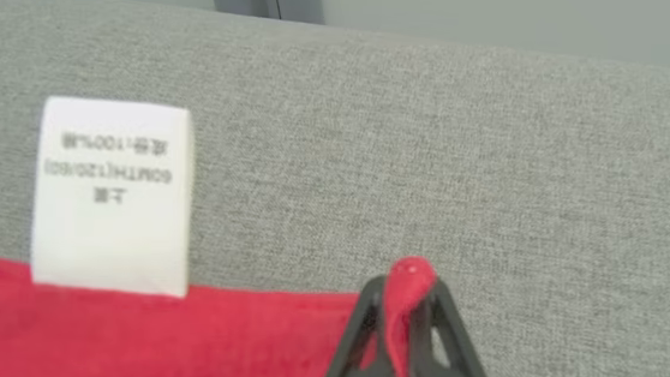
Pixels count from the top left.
**The spot at [280, 90] is how far from the camera, in inches? Use a full sentence.**
The photo places the spot at [280, 90] at a depth of 9.0 inches.

**The spot at [496, 7] is how far from the camera, in inches? Use a full sentence.**
The photo places the spot at [496, 7] at a depth of 20.7 inches.

**The spot at [256, 162] is how far from the camera, in inches? Use a full sentence.**
The photo places the spot at [256, 162] at a depth of 7.9 inches.

**The spot at [488, 327] is how far from the camera, in inches? Use a full sentence.**
The photo places the spot at [488, 327] at a depth of 6.1 inches.

**The spot at [313, 153] is how far from the camera, in inches? Use a full sentence.**
The photo places the spot at [313, 153] at a depth of 8.0 inches.

**The spot at [515, 359] is how far from the camera, in inches? Use a full sentence.**
The photo places the spot at [515, 359] at a depth of 5.9 inches.

